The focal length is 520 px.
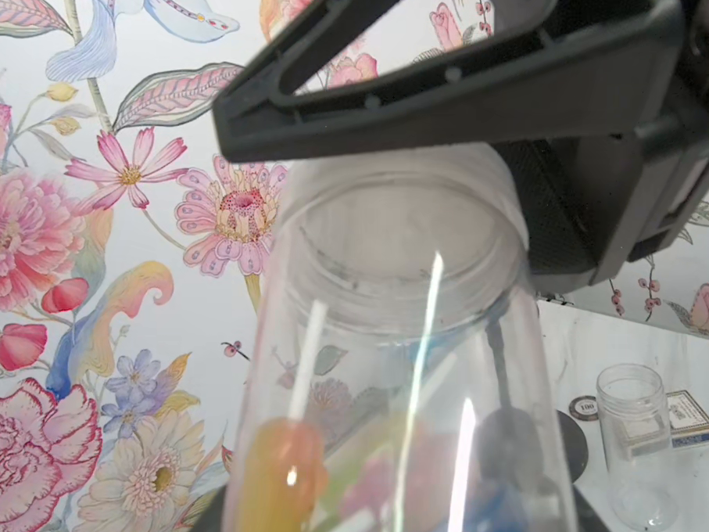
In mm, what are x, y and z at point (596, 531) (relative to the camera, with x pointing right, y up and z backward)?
(37, -38, -81)

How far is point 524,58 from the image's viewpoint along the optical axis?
0.268 feet

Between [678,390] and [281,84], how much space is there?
60.3 centimetres

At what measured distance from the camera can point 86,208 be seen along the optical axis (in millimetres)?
527

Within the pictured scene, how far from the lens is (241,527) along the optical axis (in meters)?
0.078

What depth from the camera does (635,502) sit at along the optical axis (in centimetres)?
46.3

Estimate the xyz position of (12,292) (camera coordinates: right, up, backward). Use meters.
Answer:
(-0.303, -0.019, -0.504)

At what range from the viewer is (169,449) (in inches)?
23.32

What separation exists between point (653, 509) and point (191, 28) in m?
0.625

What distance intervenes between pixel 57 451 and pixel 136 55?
0.364 meters

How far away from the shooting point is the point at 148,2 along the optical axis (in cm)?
53.5

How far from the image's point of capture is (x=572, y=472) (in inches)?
20.10

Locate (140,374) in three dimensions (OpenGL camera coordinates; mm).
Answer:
(-214, -100, -568)

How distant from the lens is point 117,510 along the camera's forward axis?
57.3 cm

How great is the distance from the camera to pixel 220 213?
59.6cm

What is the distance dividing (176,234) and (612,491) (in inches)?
19.13

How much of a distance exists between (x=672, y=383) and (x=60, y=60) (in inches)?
28.07

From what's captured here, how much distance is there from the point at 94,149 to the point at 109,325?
0.162 metres
